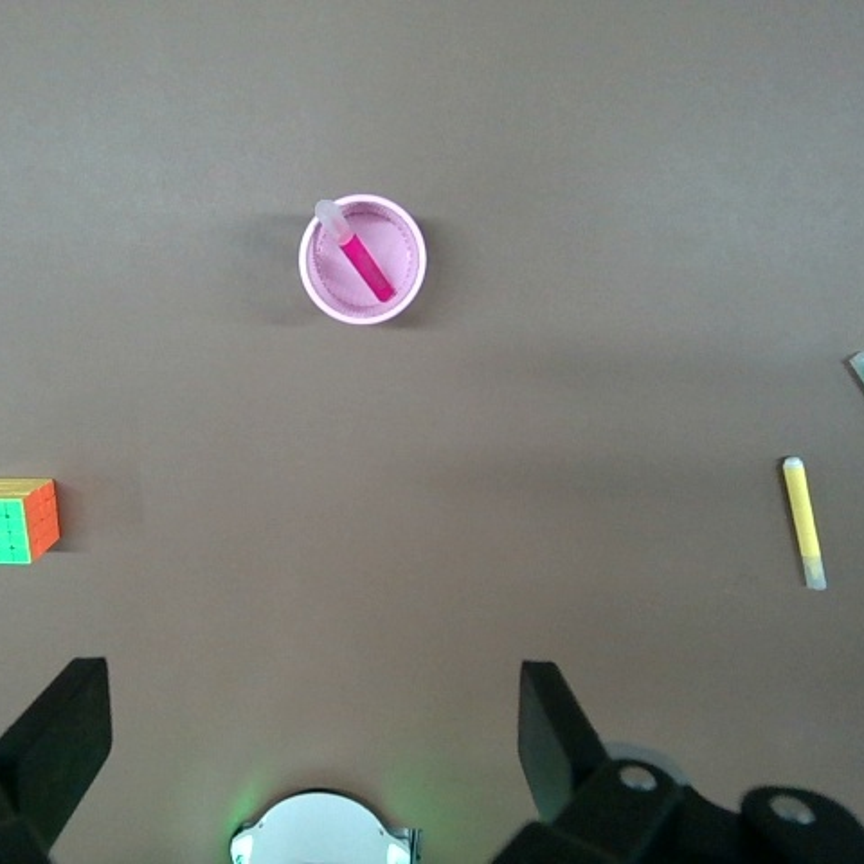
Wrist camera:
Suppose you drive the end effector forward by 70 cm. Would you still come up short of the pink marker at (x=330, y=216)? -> No
